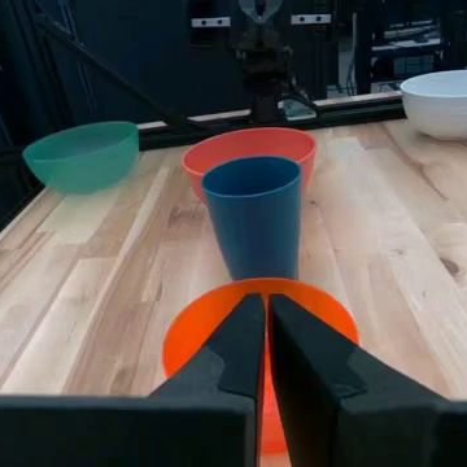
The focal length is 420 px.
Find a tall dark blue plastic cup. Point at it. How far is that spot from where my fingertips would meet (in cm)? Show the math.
Where the fingertips would meet: pixel (264, 308), depth ≈ 10.9 cm
Tall dark blue plastic cup: pixel (243, 214), depth ≈ 30.3 cm
Forward = object depth - fingertip depth = 30.3 - 10.9 = 19.4 cm
Right of the fingertips ≈ 0.4 cm
Down from the fingertips ≈ -3.5 cm
Straight-line distance = sqrt(forward^2 + right^2 + down^2) = sqrt(19.4^2 + 0.4^2 + (-3.5)^2) = 19.7 cm
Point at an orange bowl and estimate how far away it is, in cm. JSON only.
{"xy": [193, 324], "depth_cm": 28.9}
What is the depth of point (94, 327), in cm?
35.6
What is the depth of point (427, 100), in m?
0.556
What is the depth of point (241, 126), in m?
0.733
